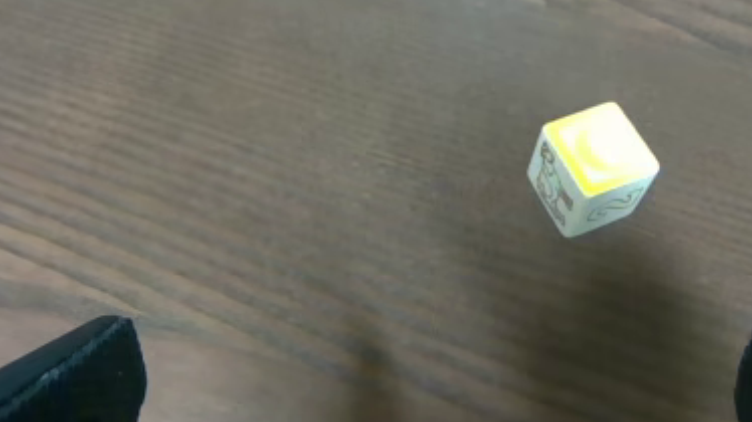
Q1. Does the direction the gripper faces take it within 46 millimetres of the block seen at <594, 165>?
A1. no

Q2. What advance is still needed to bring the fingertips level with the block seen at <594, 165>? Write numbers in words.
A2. one hundred twelve millimetres

